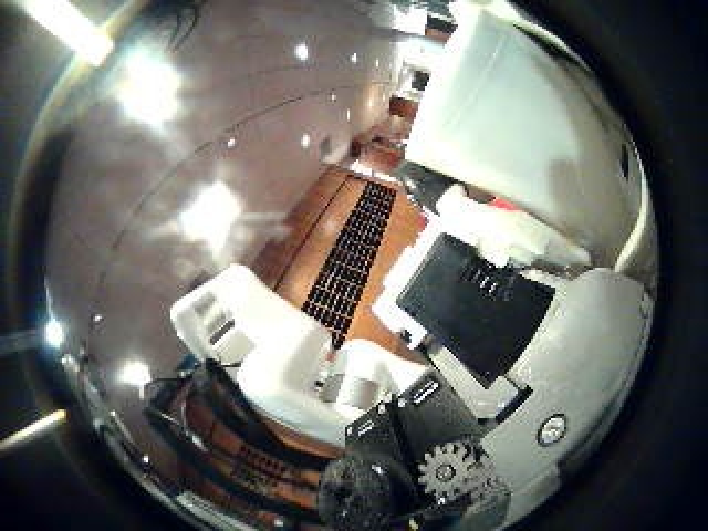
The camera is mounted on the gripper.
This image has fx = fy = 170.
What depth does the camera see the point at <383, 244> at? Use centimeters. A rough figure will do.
about 354 centimeters
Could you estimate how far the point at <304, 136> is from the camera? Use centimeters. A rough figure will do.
about 281 centimeters
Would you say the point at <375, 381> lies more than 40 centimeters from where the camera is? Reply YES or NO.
NO
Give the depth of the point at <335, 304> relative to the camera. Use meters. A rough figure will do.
about 3.01 meters
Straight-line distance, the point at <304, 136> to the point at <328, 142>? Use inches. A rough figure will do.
about 42 inches
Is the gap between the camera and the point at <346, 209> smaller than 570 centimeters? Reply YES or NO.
YES
